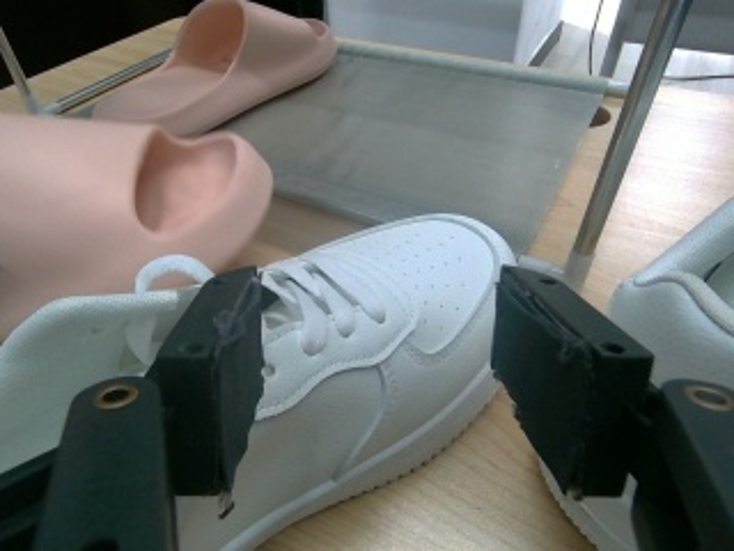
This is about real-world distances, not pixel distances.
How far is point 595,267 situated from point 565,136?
0.145 meters

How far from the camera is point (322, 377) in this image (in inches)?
5.76

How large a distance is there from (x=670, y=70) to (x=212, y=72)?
1.988 metres

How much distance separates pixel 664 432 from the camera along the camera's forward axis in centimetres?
6.8

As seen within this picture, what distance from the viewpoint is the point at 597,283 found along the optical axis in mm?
279

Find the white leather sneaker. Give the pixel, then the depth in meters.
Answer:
(356, 334), 0.161 meters

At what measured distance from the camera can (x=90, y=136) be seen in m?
0.233

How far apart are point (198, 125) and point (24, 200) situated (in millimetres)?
204

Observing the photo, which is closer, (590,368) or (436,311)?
(590,368)

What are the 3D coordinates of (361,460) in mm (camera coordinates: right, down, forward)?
(-2, 63, 171)

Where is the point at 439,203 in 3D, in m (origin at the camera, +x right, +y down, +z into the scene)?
(0.047, -0.048, 0.331)

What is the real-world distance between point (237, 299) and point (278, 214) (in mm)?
247

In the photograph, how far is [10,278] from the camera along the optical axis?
207 mm

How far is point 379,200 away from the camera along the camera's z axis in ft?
1.098

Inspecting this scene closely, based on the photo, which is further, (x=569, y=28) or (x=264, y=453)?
(x=569, y=28)

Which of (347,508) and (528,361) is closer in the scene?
(528,361)

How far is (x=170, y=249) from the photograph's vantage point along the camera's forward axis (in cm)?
23.8

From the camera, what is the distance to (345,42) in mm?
533
